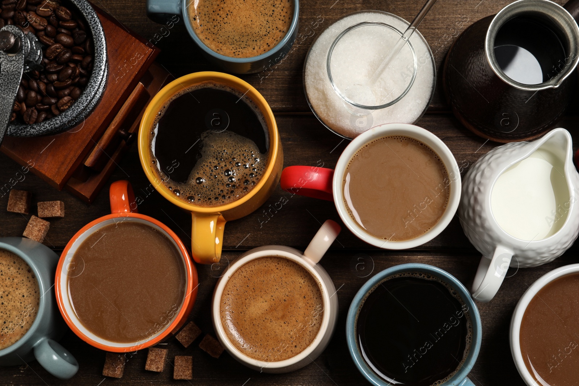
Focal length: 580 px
What's the camera depth reading for the yellow mug handle at 207,237? Tell me briefly.
=> Roughly 37.9 centimetres.
What's the camera depth reading for the red mug handle at 308,182? Tell me briefly.
=> Roughly 37.8 centimetres.
What's the camera depth reading for the glass jar of sugar? Tell me briefly.
=> Roughly 40.9 centimetres.
What's the camera depth reading for the white cup with brown coffee at 387,186? Tell me briefly.
=> Roughly 39.4 centimetres.
What's the camera depth reading for the spot at pixel 488,124? Tell me briefly.
=> Roughly 41.1 centimetres.
